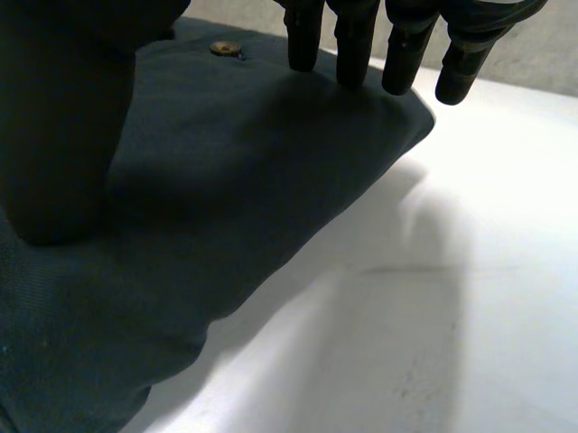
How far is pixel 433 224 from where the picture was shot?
202 millimetres

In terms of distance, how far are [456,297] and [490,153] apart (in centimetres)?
18.1

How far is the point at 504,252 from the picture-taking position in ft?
0.611

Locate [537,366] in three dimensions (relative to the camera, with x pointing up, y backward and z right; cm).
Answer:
(-5.9, -13.5, 9.7)

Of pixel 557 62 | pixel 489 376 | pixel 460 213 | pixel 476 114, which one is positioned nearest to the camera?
pixel 489 376

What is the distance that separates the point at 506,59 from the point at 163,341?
0.616m

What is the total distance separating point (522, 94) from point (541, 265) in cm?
38.8

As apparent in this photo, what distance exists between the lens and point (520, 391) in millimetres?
128

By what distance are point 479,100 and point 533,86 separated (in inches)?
6.76

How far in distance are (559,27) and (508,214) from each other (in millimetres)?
427

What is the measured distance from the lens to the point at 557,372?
134mm

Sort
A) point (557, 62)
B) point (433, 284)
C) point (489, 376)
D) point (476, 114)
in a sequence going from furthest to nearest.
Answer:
1. point (557, 62)
2. point (476, 114)
3. point (433, 284)
4. point (489, 376)

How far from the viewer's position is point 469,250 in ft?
0.609

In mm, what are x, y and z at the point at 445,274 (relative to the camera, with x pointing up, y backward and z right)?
(-29, -170, 77)

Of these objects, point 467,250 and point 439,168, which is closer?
point 467,250

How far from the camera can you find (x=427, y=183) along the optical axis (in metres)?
0.240

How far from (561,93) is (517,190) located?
1.264 feet

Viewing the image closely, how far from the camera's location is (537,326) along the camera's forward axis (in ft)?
0.490

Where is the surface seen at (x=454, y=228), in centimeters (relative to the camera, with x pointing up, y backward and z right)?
(-0.9, -20.0, 9.5)

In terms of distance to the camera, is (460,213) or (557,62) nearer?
(460,213)

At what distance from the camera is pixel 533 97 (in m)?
0.457

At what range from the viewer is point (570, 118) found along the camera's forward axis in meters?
0.390

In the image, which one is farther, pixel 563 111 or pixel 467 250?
pixel 563 111
